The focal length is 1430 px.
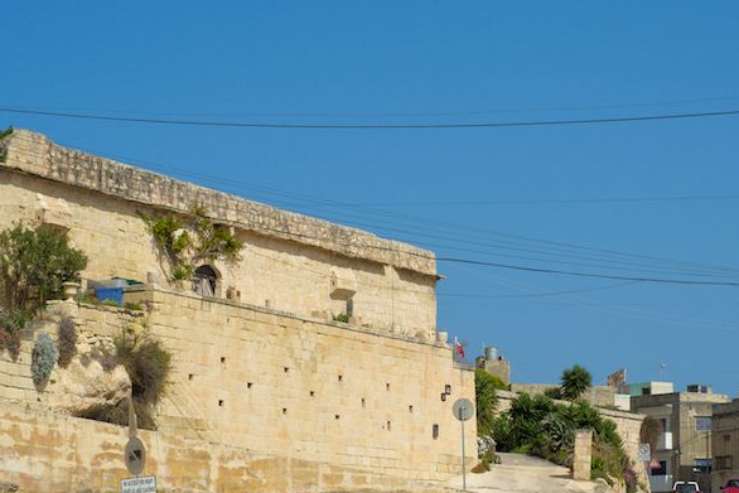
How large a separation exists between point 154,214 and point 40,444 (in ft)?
49.8

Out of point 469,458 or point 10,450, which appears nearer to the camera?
point 10,450

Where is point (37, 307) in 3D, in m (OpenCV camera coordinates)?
(-7.93, 1.46, 34.85)

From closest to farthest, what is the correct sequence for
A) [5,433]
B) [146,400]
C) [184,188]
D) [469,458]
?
[5,433], [146,400], [184,188], [469,458]

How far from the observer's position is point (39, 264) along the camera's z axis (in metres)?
36.3

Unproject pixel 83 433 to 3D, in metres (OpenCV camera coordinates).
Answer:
(-5.43, 3.56, 27.57)

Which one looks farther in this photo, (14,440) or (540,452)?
(540,452)

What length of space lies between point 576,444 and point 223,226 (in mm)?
17141

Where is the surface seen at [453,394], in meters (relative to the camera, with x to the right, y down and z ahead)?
(2.81, 4.95, 47.89)

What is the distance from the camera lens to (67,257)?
1456 inches

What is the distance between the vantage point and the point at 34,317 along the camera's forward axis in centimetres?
3184

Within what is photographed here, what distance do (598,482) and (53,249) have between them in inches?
958

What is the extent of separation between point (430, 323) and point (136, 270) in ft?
51.6

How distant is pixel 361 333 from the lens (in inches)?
1670

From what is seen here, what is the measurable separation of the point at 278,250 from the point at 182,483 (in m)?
16.4

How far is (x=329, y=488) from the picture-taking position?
1384 inches

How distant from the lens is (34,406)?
30.3 meters

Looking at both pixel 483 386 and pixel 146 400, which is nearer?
pixel 146 400

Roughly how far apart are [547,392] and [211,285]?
114 feet

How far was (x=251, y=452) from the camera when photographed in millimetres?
32026

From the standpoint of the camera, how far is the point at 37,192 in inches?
1464

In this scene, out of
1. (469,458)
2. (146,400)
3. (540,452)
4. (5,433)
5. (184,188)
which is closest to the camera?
(5,433)

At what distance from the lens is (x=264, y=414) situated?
3786 cm
